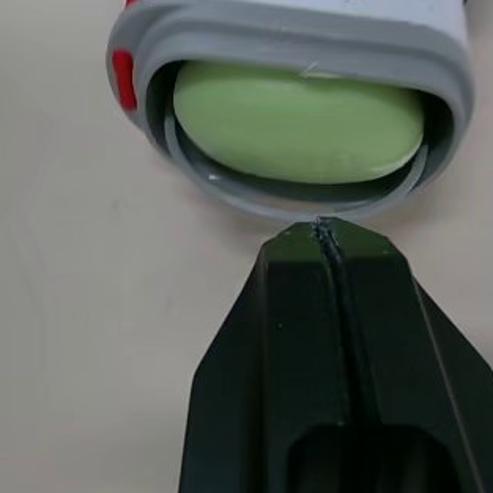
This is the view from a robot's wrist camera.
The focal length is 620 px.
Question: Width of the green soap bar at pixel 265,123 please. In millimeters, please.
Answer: I'd put it at 21mm.

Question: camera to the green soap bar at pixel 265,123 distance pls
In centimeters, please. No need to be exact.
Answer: Close to 12cm.

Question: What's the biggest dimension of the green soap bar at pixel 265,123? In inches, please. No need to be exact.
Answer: Looks like 2in.

